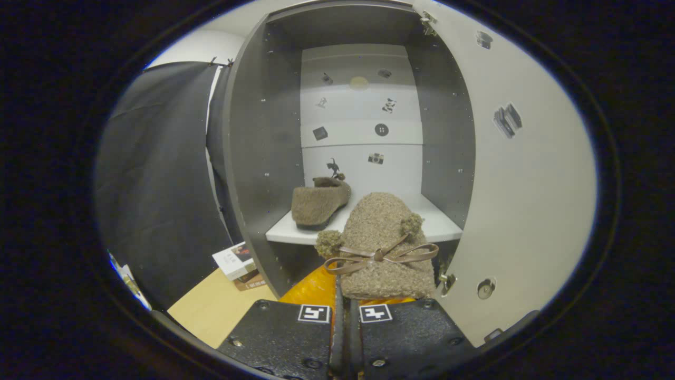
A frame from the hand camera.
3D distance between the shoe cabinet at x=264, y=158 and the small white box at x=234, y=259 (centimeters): 43.5
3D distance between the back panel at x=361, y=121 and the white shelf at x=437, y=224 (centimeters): 35.7
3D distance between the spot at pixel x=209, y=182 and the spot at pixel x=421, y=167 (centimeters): 104.2
